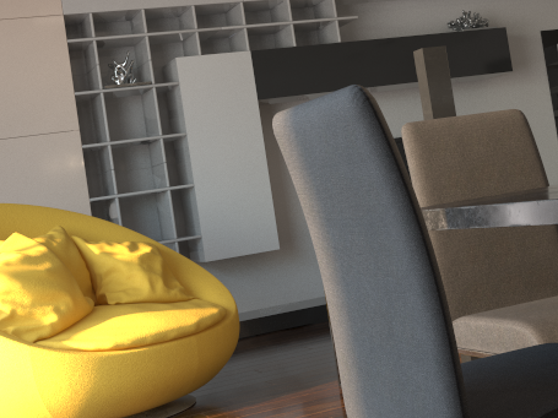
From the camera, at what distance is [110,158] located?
6569mm

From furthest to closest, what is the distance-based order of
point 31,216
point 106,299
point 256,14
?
point 256,14 → point 31,216 → point 106,299

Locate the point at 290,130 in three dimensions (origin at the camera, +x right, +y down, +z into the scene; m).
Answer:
(0.02, -0.12, 1.70)

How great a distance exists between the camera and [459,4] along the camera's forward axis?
308 inches

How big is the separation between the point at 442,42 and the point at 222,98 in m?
1.63

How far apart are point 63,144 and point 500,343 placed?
179 inches

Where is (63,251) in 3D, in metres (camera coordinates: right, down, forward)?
(-0.95, 0.19, 4.91)

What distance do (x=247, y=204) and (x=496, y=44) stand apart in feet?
7.09

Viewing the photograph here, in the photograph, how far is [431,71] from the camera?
3.76m

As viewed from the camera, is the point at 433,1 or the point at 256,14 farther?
the point at 433,1

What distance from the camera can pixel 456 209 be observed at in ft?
6.36

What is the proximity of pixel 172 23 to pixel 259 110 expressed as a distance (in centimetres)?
82

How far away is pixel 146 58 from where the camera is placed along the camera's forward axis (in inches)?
265

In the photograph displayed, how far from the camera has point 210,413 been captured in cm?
448

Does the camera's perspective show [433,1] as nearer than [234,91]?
No

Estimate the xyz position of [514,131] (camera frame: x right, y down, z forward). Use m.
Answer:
(0.62, -0.20, 2.78)

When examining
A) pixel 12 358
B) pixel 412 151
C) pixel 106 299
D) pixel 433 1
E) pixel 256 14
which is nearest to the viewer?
pixel 412 151

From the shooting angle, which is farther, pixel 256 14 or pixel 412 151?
pixel 256 14

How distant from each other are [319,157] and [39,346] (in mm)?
2722

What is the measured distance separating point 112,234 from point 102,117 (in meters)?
1.40

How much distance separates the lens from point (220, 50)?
23.6ft

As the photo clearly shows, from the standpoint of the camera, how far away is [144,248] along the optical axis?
5166 millimetres

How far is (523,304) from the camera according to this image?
2.54 m
